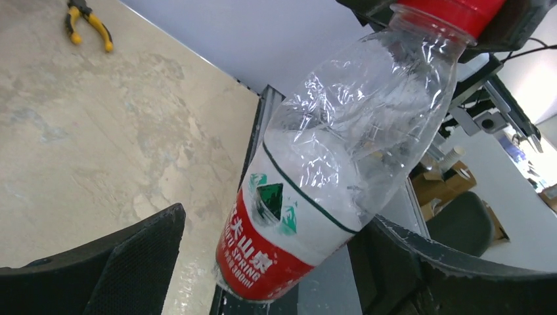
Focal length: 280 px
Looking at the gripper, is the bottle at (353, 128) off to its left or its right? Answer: Right.
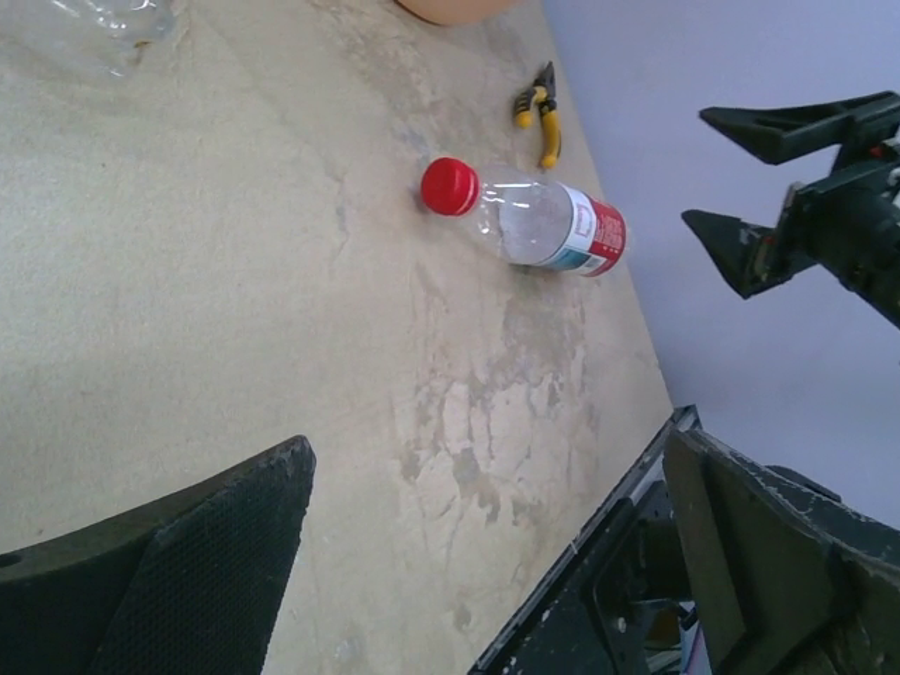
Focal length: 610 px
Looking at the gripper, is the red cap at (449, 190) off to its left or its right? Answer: Left.
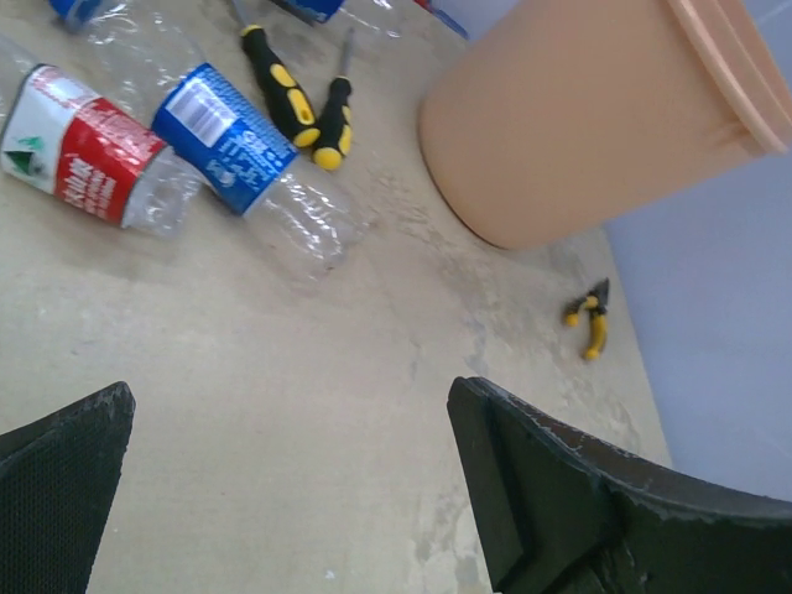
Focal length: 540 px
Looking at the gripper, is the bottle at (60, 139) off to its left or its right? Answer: Left.
